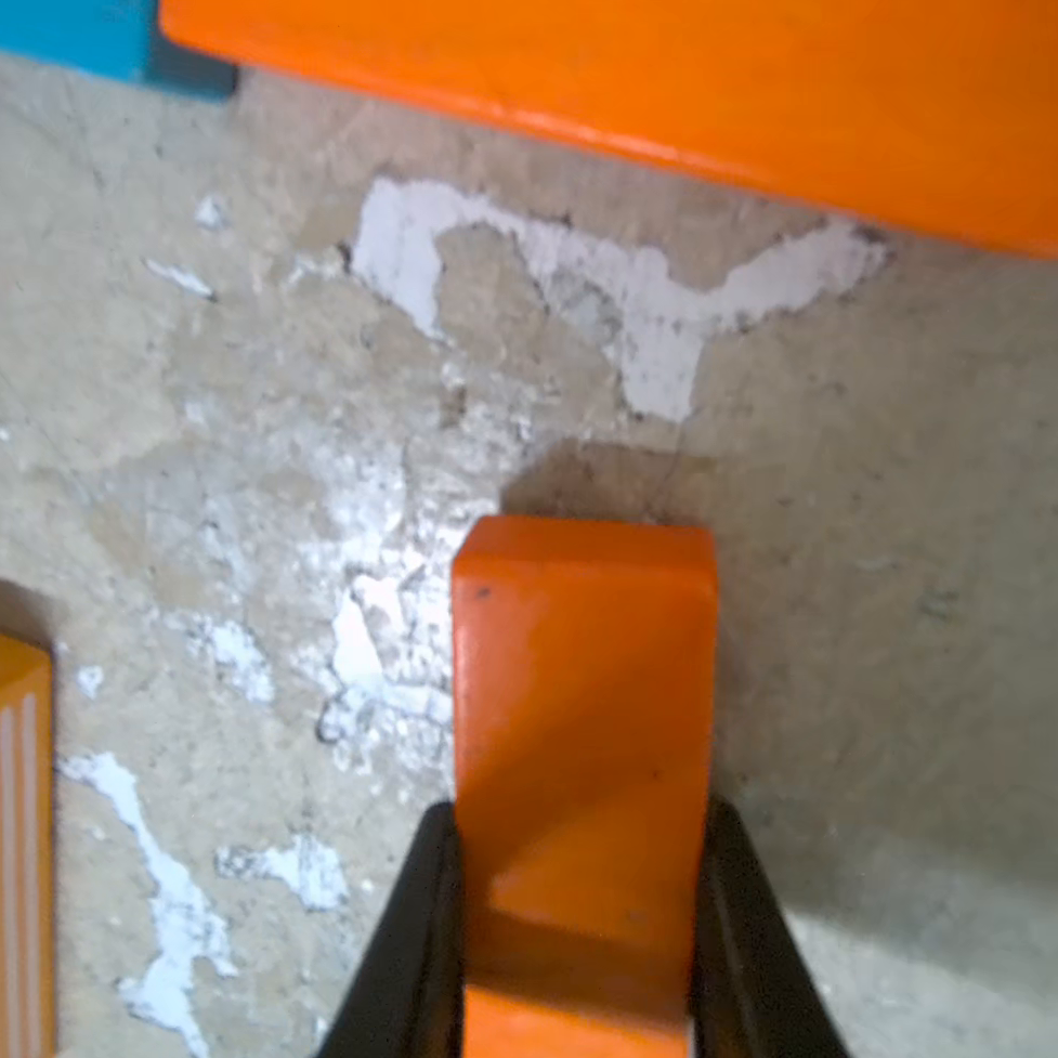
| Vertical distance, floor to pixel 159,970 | 0 cm. |
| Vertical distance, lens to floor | 8 cm. |
